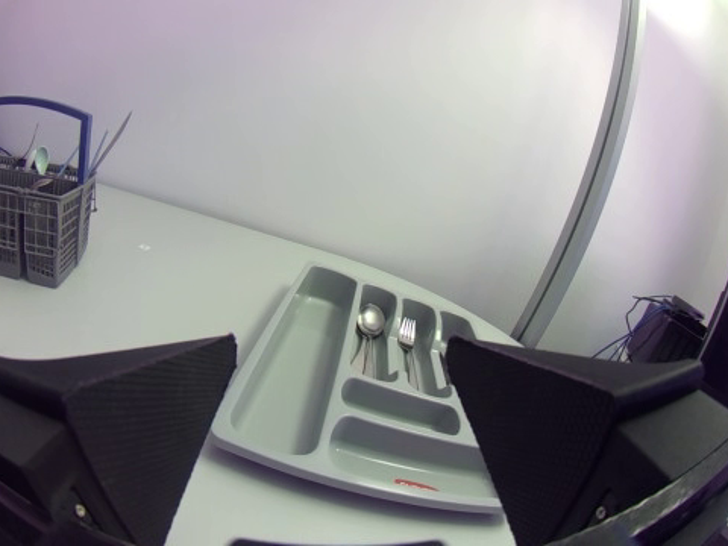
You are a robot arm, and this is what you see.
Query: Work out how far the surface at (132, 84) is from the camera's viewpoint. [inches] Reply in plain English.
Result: Along the camera's viewing axis, the surface at (132, 84) is 23.5 inches out.
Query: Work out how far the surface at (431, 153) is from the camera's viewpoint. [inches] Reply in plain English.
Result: Along the camera's viewing axis, the surface at (431, 153) is 30.3 inches out.
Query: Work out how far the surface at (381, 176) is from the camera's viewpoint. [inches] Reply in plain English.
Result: Along the camera's viewing axis, the surface at (381, 176) is 30.5 inches out.
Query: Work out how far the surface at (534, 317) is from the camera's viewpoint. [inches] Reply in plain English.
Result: Along the camera's viewing axis, the surface at (534, 317) is 27.6 inches out.
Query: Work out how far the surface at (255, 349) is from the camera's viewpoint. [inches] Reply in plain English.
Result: Along the camera's viewing axis, the surface at (255, 349) is 12.3 inches out.
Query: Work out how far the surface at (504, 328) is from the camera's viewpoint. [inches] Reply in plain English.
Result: Along the camera's viewing axis, the surface at (504, 328) is 39.1 inches out.
